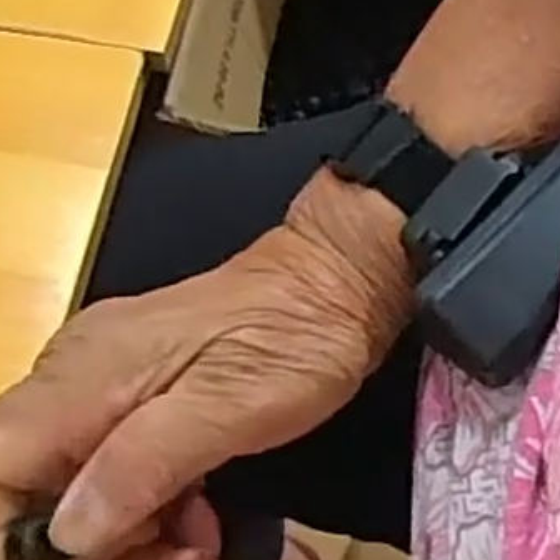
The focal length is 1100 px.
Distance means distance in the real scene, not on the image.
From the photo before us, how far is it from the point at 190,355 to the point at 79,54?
197 millimetres

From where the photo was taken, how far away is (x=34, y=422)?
285mm

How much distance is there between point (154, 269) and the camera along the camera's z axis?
41.2cm

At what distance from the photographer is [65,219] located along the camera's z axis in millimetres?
409

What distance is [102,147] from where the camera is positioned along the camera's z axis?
1.379 feet

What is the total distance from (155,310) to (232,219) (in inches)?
5.33

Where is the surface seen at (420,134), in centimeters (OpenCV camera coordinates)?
(3.9, -4.1, 30.7)

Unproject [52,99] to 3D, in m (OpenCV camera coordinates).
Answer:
(-0.090, -0.072, 0.429)

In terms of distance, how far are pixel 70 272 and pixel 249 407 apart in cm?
14.2

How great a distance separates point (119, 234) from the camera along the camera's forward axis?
0.412 meters

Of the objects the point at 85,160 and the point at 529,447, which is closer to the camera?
the point at 529,447

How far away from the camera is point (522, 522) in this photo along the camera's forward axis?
0.276 meters

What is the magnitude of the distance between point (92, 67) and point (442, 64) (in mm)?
172

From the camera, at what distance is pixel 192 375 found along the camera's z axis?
280mm

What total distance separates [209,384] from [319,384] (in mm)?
30

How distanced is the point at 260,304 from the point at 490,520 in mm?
83

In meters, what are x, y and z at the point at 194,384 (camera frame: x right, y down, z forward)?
(-0.022, 0.026, 0.280)

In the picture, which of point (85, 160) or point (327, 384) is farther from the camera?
point (85, 160)

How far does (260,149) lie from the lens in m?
0.435

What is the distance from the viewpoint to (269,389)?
0.283 meters
